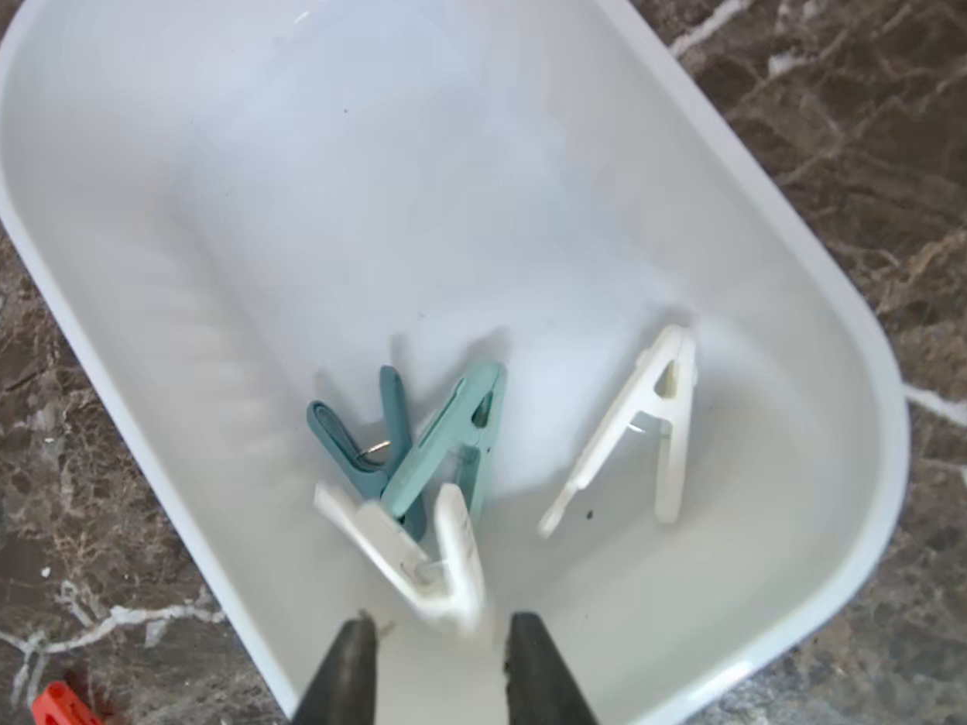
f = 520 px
> Which way along the left-right axis of the frame is the storage box at pixel column 35, row 228 from the hand?
left
> Are the fingertips left or right of the dark teal peg at pixel column 350, row 442 from this viewpoint?
right
> Is the blurred white peg at pixel column 417, row 561 down or up from the lighter teal peg at pixel column 451, row 442 as it appears in the image?
down
> To put the storage box at pixel column 35, row 228 where the lighter teal peg at pixel column 451, row 442 is, should it go right or left in the photo?
right
> Assess: does a 5 centimetres forward motion of the gripper take the fingertips past the blurred white peg at pixel column 417, row 561?
no
> hey, in this photo is the storage box at pixel column 35, row 228 on the left or right side of the blurred white peg at pixel column 417, row 561?
left
